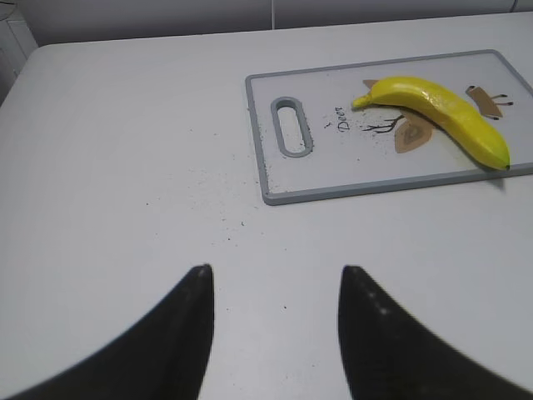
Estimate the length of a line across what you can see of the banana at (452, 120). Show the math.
Real size ≈ 16.3 cm
Edges: (372, 86), (507, 144)
Apparent size = sqrt((507 - 372)^2 + (144 - 86)^2) = 147 px
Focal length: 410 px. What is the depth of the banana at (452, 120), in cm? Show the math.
Distance = focal length * real size / apparent size = 410 * 16.3 / 147 = 45.5 cm
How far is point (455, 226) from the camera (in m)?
0.403
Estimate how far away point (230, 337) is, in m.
0.340
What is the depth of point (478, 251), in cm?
38.5
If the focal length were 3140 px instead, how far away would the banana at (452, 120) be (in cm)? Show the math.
Distance = focal length * real size / apparent size = 3140 * 16.3 / 147 = 348.2 cm
